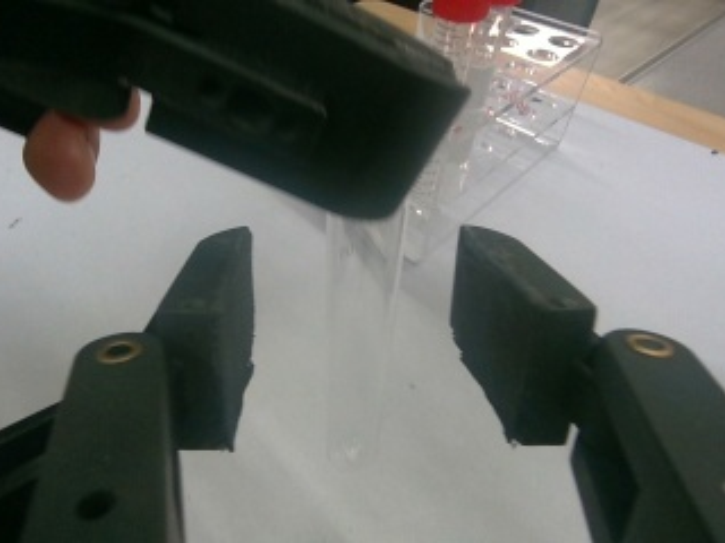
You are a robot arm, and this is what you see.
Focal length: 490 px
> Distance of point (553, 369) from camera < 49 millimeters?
no
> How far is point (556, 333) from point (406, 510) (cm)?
about 12.4 centimeters
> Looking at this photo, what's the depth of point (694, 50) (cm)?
about 217.7 centimeters
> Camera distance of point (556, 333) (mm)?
about 80 millimeters
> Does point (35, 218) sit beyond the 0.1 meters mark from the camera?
yes
